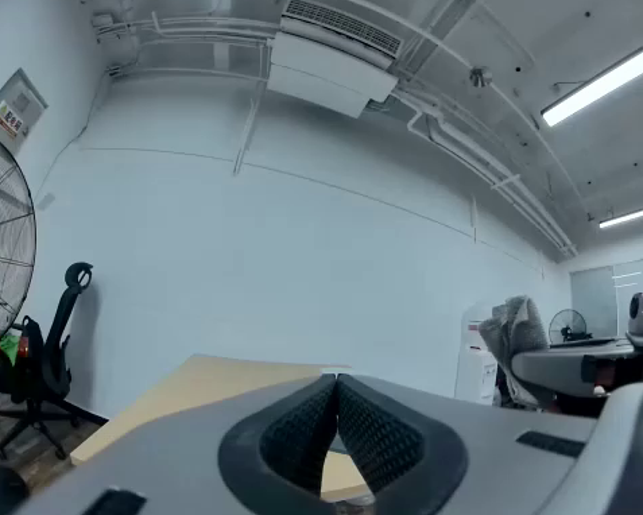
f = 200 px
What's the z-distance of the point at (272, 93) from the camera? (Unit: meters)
1.79
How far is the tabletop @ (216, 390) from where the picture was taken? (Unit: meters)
0.65
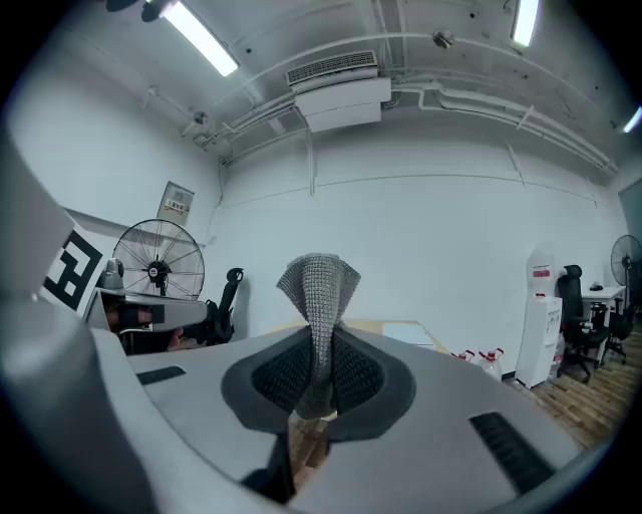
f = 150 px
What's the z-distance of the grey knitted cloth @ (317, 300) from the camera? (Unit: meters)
0.10
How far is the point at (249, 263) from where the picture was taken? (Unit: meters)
1.85
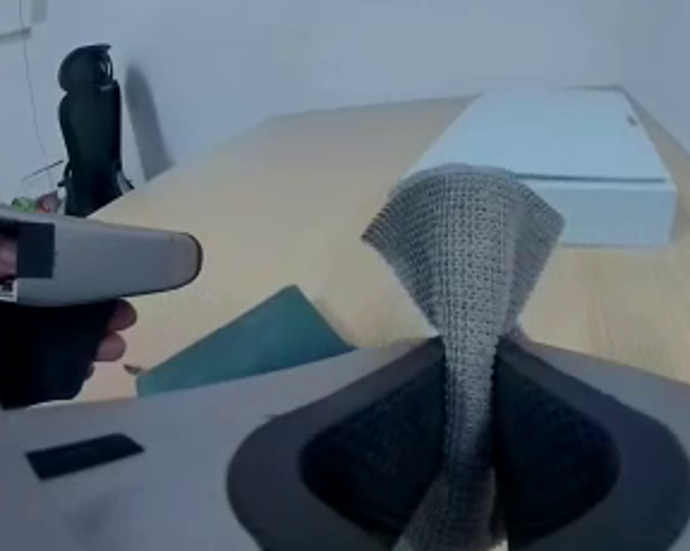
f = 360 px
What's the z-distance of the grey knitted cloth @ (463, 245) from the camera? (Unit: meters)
0.10
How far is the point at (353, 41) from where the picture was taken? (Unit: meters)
0.89
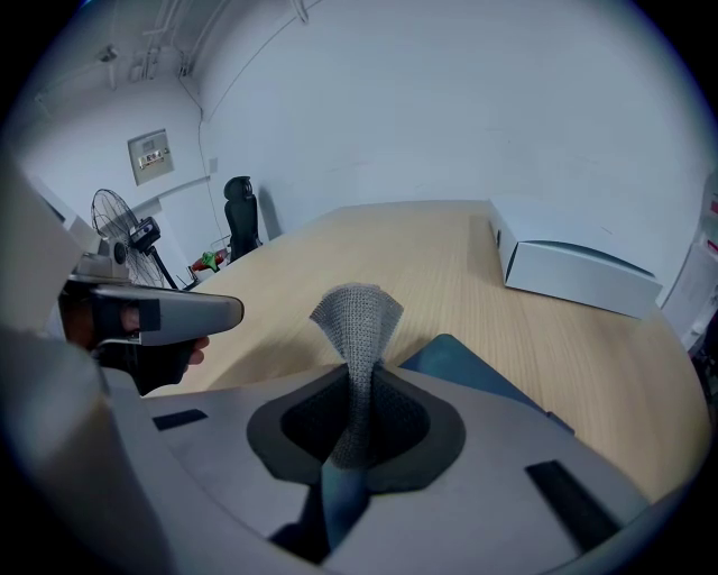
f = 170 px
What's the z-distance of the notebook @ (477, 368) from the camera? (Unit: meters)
0.09
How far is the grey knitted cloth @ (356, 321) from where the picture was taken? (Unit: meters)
0.10
